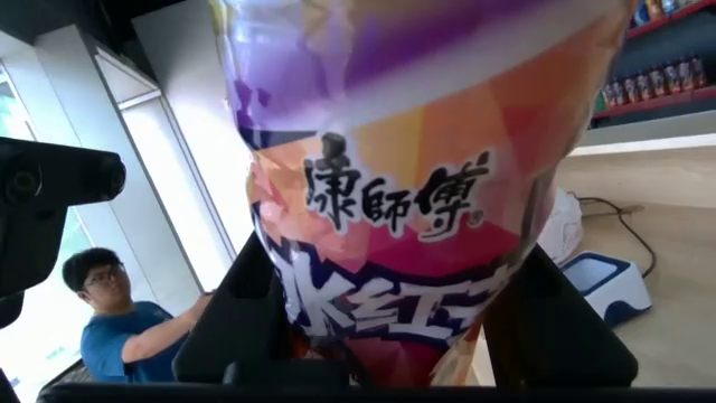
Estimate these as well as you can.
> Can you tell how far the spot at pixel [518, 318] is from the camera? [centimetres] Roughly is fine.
That's 8 centimetres.
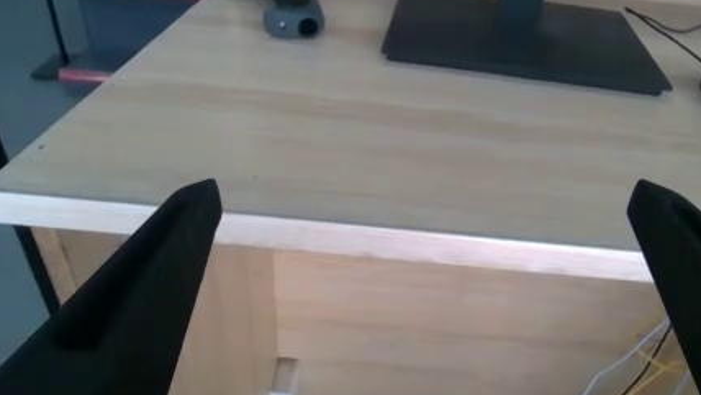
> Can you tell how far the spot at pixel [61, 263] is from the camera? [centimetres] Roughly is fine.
That's 29 centimetres.
